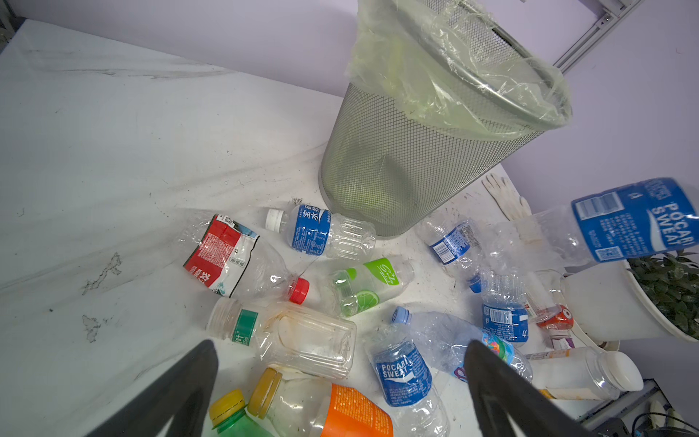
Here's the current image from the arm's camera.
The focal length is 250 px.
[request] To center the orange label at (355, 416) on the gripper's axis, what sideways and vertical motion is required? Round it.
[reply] 2 centimeters to the right, then 20 centimeters down
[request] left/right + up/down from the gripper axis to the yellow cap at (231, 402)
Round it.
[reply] 10 centimeters to the left, then 17 centimeters down
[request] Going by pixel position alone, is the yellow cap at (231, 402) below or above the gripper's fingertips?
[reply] below
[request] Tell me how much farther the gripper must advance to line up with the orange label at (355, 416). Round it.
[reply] 8 centimeters
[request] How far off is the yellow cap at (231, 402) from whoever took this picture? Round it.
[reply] 23 centimeters
